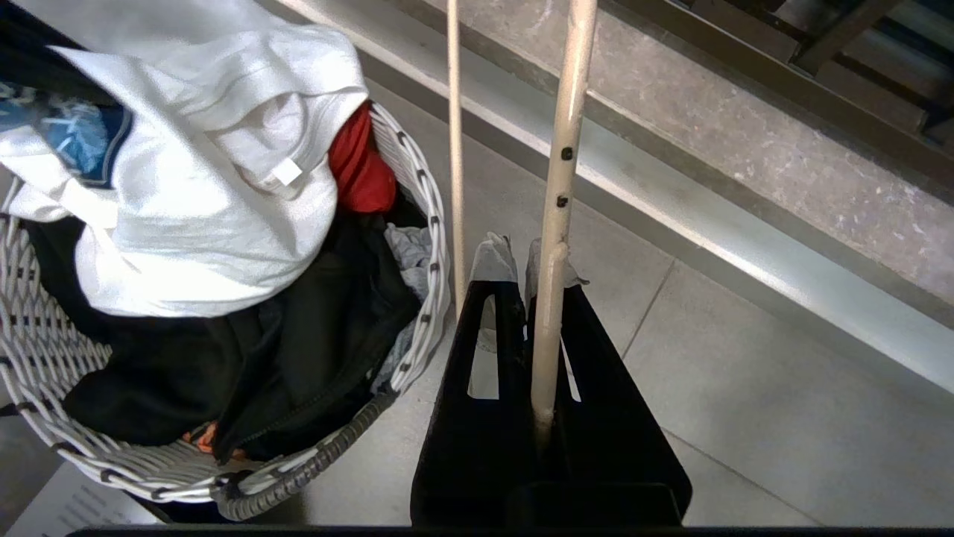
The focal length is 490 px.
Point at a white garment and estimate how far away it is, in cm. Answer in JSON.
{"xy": [243, 99], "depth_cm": 28.5}
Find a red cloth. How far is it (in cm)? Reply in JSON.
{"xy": [362, 172], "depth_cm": 41.0}
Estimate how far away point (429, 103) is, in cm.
74.5
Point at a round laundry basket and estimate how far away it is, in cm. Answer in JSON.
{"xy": [170, 472], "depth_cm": 35.3}
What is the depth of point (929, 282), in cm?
44.3
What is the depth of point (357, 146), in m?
0.39
